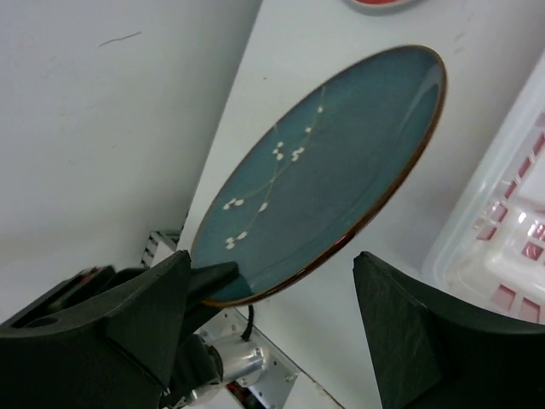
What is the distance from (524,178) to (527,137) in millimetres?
65

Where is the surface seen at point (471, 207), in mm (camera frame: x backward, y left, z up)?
(-238, -138, 1)

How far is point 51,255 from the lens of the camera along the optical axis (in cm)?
61.7

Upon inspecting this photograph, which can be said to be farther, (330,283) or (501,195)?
(330,283)

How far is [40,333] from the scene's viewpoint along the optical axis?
0.06 m

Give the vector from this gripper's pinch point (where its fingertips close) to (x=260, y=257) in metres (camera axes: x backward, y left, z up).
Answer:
(-0.064, 0.009, -0.009)

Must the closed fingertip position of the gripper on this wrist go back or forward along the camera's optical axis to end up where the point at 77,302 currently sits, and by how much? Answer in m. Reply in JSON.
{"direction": "forward", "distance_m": 0.029}

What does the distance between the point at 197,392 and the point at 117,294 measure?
1.261 feet

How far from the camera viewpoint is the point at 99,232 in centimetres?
66.3

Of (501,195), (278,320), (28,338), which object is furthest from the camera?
(278,320)

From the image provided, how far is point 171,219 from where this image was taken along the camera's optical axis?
2.526 ft

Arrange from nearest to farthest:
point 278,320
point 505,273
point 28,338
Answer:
point 28,338, point 505,273, point 278,320

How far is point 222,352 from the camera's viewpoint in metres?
0.49

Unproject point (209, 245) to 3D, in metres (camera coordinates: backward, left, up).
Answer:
(-0.266, 0.055, -0.029)

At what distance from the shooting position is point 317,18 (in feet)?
1.66

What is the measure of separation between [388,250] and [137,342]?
37.1 cm

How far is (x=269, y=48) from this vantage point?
0.56 m

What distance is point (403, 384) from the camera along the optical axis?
0.10 meters

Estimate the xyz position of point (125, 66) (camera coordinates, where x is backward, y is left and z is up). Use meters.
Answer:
(-0.561, 0.259, 0.241)

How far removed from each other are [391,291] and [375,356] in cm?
3.2

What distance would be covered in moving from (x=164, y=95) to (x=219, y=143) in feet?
0.46

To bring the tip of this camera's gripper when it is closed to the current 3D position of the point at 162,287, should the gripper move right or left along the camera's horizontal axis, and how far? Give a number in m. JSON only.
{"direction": "left", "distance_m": 0.036}

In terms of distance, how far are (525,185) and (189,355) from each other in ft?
1.36

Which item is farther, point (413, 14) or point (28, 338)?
point (413, 14)

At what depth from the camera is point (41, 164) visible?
541mm

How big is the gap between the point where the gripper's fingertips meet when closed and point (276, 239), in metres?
0.07

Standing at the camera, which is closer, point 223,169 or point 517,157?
point 517,157
